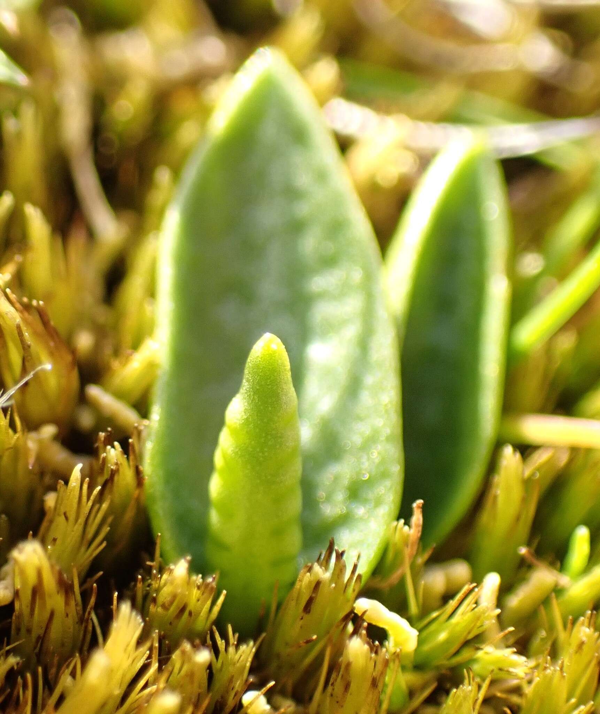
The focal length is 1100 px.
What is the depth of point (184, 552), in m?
0.041
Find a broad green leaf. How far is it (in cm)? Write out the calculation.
Location: (289, 288)
Edges: (257, 53), (303, 556)
Size in pixels = √((303 - 257)² + (556 - 53)²) = 505 px
Physical size ≈ 2.1 cm
Depth = focal length · physical size / size in pixels = 1100 · 2.1 / 505 = 4.6 cm
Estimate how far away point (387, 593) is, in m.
0.041
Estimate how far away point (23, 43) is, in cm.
5.2
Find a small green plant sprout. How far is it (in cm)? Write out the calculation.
Location: (258, 487)
Edges: (245, 630), (269, 335)
Size in pixels = √((269 - 245)² + (630 - 335)²) = 296 px
Physical size ≈ 1.1 cm
Depth = focal length · physical size / size in pixels = 1100 · 1.1 / 296 = 4.1 cm
